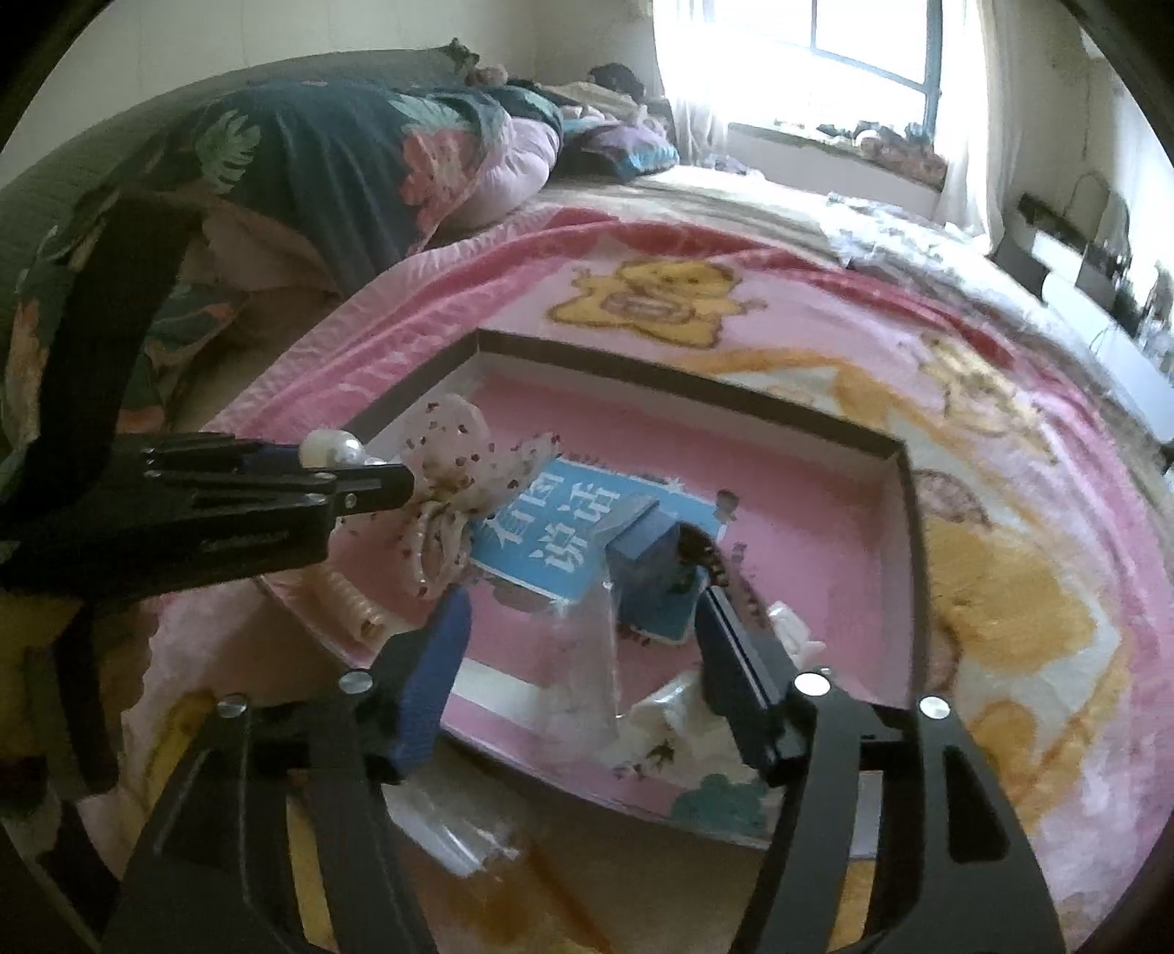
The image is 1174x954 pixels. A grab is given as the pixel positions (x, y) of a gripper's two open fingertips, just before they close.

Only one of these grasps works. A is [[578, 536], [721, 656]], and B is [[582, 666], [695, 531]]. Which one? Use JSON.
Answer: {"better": "A", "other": "slips"}

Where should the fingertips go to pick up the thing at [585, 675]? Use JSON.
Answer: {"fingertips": [[561, 564], [652, 636]]}

